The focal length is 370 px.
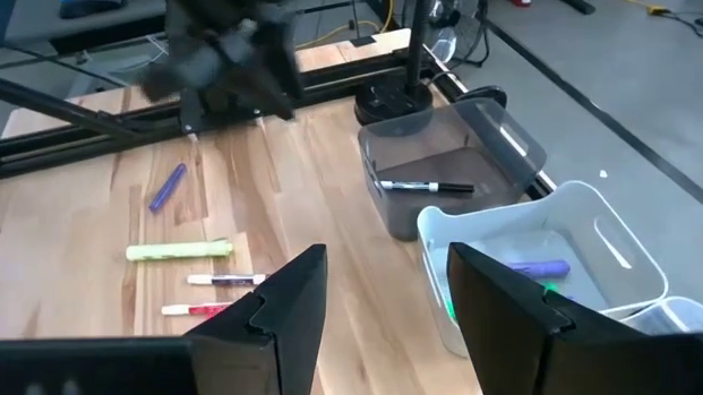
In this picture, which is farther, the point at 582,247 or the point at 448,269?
the point at 582,247

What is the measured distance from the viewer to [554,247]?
0.421m

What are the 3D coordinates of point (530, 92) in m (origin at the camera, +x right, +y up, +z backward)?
(0.992, 0.584, -2.004)

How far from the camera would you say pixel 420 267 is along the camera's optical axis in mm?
420

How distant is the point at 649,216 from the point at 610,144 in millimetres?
429

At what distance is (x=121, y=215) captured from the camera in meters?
0.492

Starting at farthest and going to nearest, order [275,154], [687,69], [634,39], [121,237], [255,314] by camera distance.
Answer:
1. [634,39]
2. [687,69]
3. [275,154]
4. [121,237]
5. [255,314]

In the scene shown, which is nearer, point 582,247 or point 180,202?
point 582,247

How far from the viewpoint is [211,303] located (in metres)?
0.405

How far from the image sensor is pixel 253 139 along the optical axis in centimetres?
57.8

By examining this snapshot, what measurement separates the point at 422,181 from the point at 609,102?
1.966 metres

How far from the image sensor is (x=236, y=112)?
0.595m

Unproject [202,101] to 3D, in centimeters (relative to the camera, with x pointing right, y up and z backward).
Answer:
(-23.9, 15.4, -58.7)

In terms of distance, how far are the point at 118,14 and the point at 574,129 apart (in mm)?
1901

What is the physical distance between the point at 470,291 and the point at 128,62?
8.748ft

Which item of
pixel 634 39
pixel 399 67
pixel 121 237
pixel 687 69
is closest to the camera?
pixel 121 237

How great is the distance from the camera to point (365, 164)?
455 millimetres

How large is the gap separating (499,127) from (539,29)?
8.064ft

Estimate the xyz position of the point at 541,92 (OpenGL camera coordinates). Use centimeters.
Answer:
(105.3, 58.3, -199.9)

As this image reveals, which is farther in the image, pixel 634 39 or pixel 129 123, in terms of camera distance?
pixel 634 39

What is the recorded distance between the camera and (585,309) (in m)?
0.066

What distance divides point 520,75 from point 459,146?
1.887m

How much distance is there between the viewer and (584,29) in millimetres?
2407
